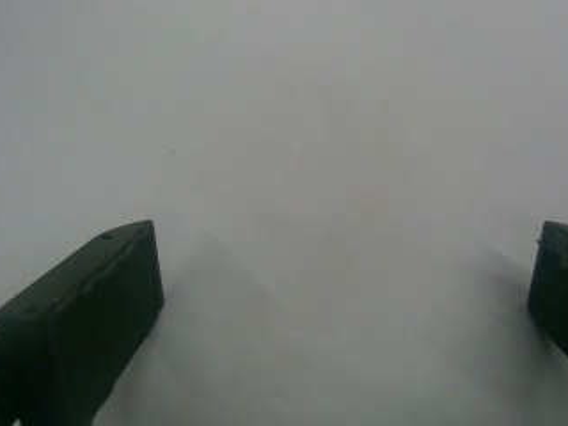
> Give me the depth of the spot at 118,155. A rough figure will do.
12 cm
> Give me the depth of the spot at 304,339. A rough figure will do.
9 cm
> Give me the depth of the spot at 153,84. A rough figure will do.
13 cm
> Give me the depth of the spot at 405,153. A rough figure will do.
11 cm
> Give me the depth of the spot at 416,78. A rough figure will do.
13 cm
